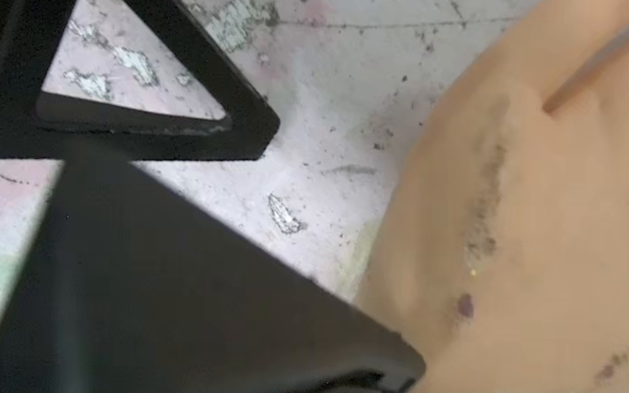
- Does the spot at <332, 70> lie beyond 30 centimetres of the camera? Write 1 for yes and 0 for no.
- 0
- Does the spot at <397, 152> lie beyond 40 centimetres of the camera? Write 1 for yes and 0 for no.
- 0
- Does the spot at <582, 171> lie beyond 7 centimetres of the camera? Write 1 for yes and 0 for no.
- 1
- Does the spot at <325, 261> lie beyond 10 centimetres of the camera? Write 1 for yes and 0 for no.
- 1
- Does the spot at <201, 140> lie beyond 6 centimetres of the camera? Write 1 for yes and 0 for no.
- 1
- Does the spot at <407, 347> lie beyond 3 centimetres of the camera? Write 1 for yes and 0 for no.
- 1
